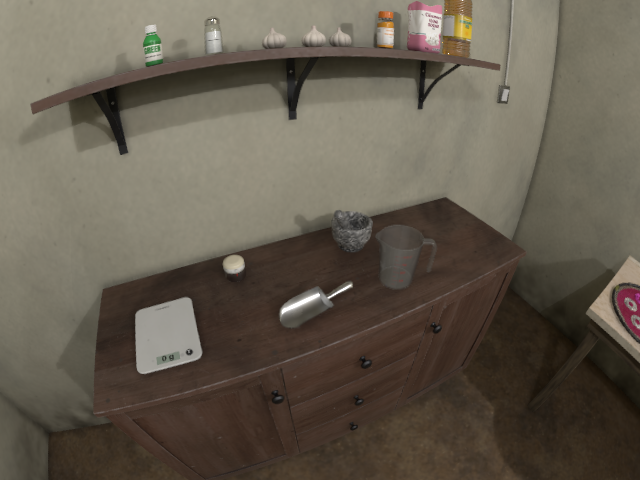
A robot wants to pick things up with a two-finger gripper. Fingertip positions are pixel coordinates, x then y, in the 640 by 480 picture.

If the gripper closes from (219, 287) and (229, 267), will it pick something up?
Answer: No

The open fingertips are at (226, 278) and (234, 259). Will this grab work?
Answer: Yes

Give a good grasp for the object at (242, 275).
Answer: [[221, 271], [248, 265]]

